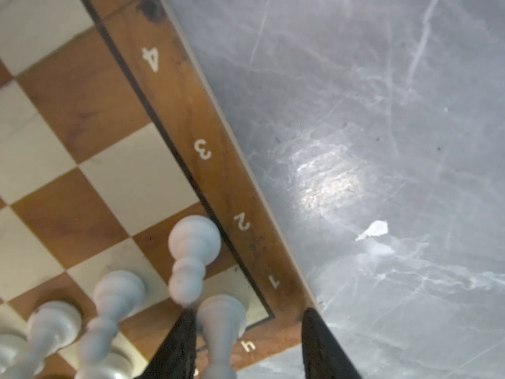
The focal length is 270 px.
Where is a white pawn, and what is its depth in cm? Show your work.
Pixel: (195, 241)
Edge pixels: (170, 295), (205, 217)
Apparent size = √((205 − 170)² + (295 − 217)²) = 85 px
Real size ≈ 2.3 cm
Depth = focal length × real size ÷ apparent size = 270 × 2.3 ÷ 85 = 7.3 cm
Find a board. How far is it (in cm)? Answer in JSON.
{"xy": [58, 141], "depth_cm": 7.4}
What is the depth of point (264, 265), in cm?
9.2
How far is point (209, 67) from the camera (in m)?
0.085
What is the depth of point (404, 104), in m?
0.092
